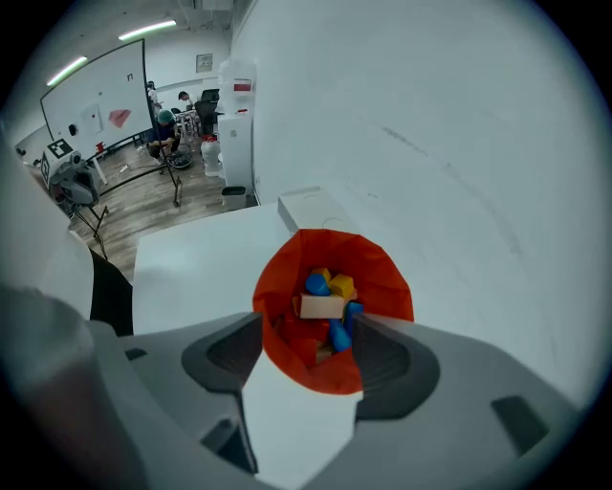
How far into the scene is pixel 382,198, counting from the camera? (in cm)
About 25.7 cm

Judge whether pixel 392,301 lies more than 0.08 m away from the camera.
Yes

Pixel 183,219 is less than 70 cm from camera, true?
No

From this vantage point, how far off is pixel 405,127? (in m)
About 0.170 m

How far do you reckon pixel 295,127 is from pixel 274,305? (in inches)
About 23.6 in

